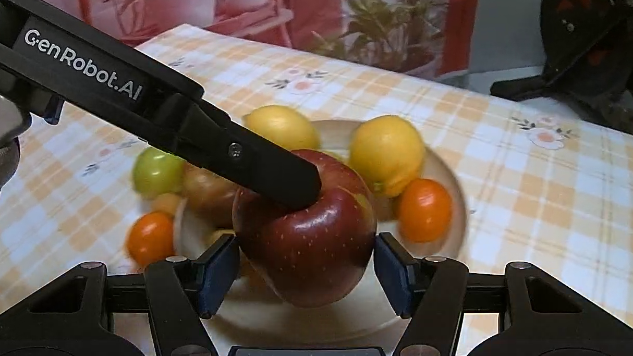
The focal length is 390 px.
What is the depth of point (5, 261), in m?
0.259
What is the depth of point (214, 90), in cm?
44.6
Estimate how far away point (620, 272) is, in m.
0.194
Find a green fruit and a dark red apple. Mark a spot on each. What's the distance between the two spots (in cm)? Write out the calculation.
Green fruit: pixel (157, 172), depth ≈ 28.4 cm
Dark red apple: pixel (311, 254), depth ≈ 12.5 cm
Offset across the image ≈ 11.7 cm
Depth offset = 28.4 - 12.5 = 15.9 cm
Straight-line distance = sqrt(offset across the image^2 + depth offset^2) = sqrt(11.7^2 + 15.9^2) = 19.7 cm
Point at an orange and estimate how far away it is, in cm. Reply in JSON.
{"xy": [424, 207], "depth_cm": 23.1}
